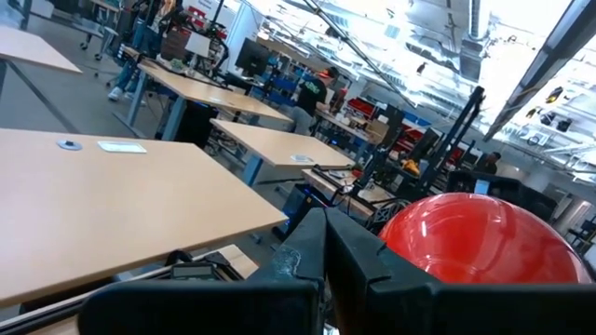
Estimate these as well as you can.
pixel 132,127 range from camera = 3416 millimeters
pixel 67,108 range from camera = 3207 millimeters
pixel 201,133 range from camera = 3313 millimeters
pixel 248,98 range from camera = 3926 millimeters
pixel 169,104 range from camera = 3340 millimeters
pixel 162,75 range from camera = 2931 millimeters
